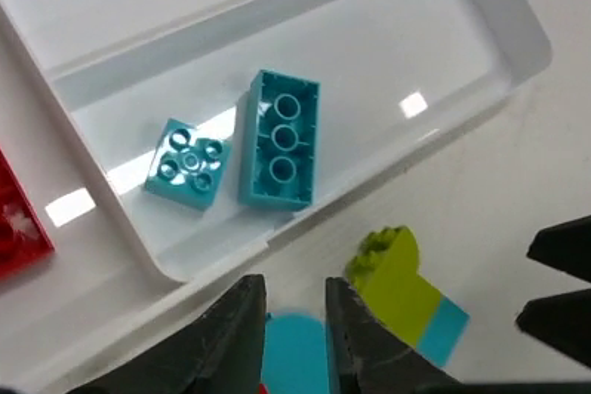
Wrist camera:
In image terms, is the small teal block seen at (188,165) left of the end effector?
yes
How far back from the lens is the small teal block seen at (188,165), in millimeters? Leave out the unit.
262
